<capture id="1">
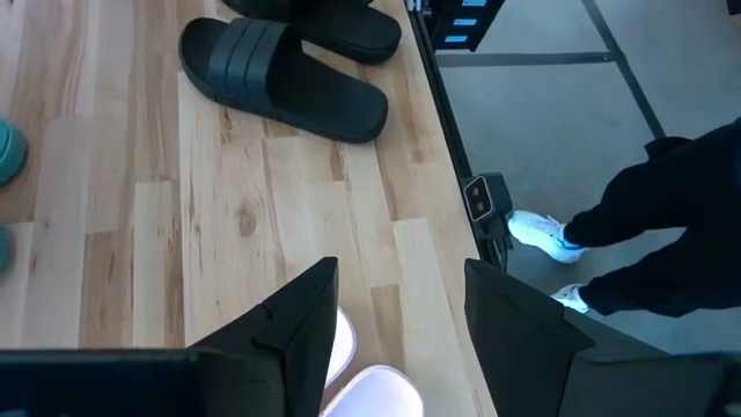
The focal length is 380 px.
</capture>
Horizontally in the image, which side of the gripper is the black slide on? left
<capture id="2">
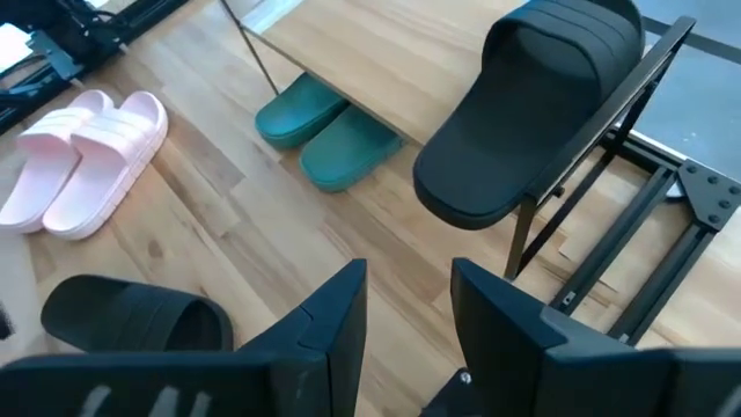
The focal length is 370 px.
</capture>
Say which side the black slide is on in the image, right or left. right
